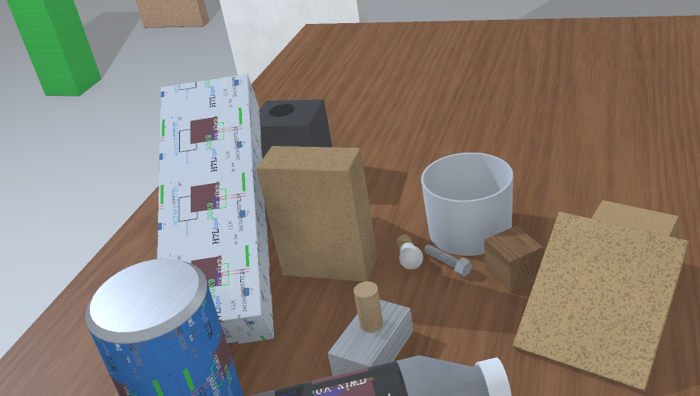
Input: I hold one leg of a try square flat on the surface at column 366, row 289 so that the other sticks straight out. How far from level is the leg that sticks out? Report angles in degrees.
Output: About 90°
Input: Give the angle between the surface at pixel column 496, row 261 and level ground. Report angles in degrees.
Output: About 90°
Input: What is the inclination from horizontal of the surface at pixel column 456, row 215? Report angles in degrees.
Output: About 88°
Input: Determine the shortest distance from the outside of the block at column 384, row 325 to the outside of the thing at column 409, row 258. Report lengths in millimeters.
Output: About 57 millimeters
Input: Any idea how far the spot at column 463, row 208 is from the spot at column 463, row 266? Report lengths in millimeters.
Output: About 45 millimeters
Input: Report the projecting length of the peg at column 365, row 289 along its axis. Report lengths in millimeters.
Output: About 32 millimeters
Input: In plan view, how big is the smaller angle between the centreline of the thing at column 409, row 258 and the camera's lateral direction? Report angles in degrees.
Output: About 79°
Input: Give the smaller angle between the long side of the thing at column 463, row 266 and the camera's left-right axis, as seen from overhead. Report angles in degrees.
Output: About 48°
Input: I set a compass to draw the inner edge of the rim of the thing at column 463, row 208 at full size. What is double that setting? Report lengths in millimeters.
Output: About 70 millimeters
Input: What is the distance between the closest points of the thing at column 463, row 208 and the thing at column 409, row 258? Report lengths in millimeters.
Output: About 19 millimeters
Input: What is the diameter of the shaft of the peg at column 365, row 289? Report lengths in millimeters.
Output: About 17 millimeters
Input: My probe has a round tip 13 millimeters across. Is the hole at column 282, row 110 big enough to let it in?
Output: Yep
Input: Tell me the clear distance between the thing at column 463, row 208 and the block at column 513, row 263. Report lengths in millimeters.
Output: About 15 millimeters
